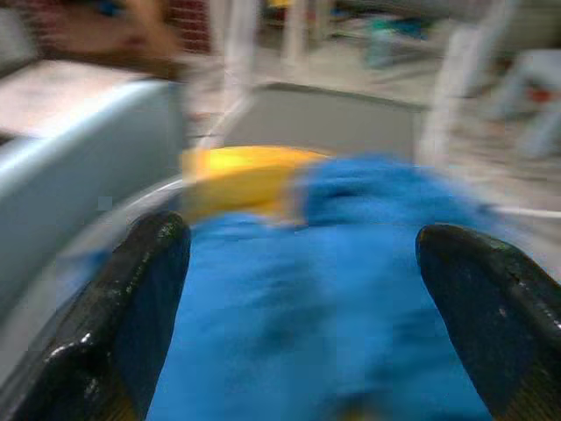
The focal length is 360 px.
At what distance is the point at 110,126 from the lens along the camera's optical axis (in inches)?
11.20

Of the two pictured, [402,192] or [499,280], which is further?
[402,192]

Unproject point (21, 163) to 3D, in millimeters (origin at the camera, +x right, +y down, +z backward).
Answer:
(-172, -30, -230)

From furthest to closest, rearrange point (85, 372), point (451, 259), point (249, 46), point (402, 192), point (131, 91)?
1. point (249, 46)
2. point (131, 91)
3. point (402, 192)
4. point (451, 259)
5. point (85, 372)

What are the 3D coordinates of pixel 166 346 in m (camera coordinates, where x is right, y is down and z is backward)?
(-0.028, 0.033, -0.085)

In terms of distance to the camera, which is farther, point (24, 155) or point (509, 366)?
point (24, 155)

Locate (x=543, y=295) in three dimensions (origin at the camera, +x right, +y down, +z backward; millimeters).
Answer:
(47, 16, -63)

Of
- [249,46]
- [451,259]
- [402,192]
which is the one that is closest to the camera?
[451,259]

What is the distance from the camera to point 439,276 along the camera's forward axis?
9.5 centimetres

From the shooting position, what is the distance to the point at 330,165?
0.826 ft

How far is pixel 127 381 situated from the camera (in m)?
0.064

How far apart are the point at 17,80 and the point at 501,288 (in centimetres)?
100.3

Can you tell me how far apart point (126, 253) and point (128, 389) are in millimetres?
26

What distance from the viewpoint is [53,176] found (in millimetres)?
248

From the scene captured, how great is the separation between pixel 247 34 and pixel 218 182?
562 millimetres

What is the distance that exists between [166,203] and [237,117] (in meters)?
0.473

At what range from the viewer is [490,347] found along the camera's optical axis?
7.3cm

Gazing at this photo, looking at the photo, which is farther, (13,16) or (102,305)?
(13,16)

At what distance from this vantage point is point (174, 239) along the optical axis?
0.088 meters

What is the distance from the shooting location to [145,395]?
0.238 ft

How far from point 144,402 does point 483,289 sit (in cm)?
7.5

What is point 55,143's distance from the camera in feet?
0.812
